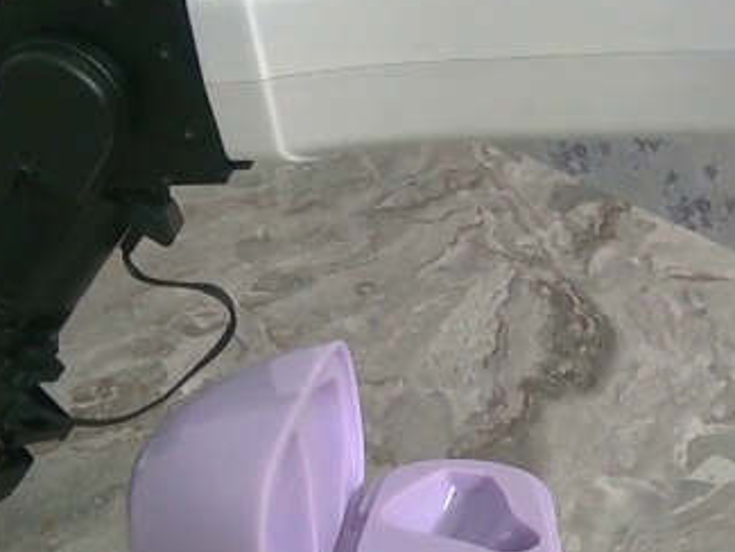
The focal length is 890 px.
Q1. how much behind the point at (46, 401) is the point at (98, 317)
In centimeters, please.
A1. 14

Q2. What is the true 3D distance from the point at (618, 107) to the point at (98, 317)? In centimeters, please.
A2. 36

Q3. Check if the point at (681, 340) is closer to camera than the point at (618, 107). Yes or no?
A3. No.

